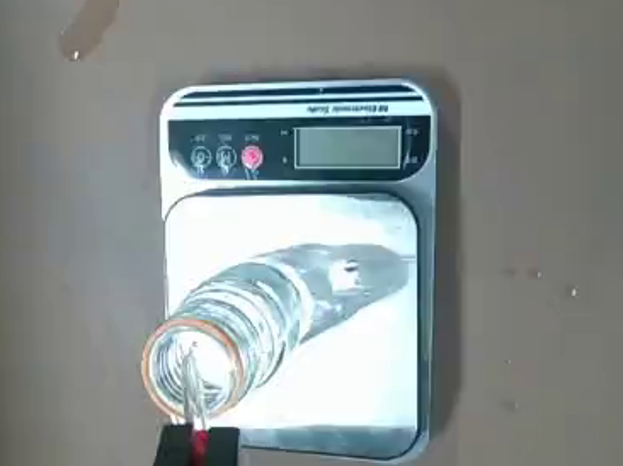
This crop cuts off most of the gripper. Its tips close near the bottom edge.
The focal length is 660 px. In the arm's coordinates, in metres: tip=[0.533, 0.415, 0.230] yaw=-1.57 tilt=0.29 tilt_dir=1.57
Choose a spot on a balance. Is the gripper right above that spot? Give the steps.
Balance: pixel (269, 165)
Where the gripper would land: (332, 291)
Offset right in the picture ≈ -0.035 m
Offset up in the picture ≈ 0.065 m
Picture right, in the arm's axes = (cos(yaw), sin(yaw)) = (cos(-1.57), sin(-1.57)) = (0.001, -1.000)
Picture up, in the arm's axes = (-sin(yaw), cos(yaw)) = (1.000, 0.001)
Move = offset right × picture right + offset up × picture up = -0.035 × (0.001, -1.000) + 0.065 × (1.000, 0.001) = (0.065, 0.035) m
Goal = tip + move = (0.533, 0.415) + (0.065, 0.035) = (0.598, 0.450) m
Distance to move = √(0.065² + 0.035²) = 0.074 m
Lined up (within 0.02 m)? 0.074 ≥ 0.02, so no
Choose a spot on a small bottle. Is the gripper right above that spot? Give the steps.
Small bottle: pixel (228, 335)
Where the gripper would land: (332, 291)
Offset right in the picture ≈ -0.025 m
Offset up in the picture ≈ 0.001 m
Picture right, in the arm's axes = (cos(yaw), sin(yaw)) = (cos(-1.57), sin(-1.57)) = (0.001, -1.000)
Picture up, in the arm's axes = (-sin(yaw), cos(yaw)) = (1.000, 0.001)
Move = offset right × picture right + offset up × picture up = -0.025 × (0.001, -1.000) + 0.001 × (1.000, 0.001) = (0.001, 0.025) m
Goal = tip + move = (0.533, 0.415) + (0.001, 0.025) = (0.534, 0.440) m
Distance to move = √(0.001² + 0.025²) = 0.025 m
Lined up (within 0.02 m)? 0.025 ≥ 0.02, so no
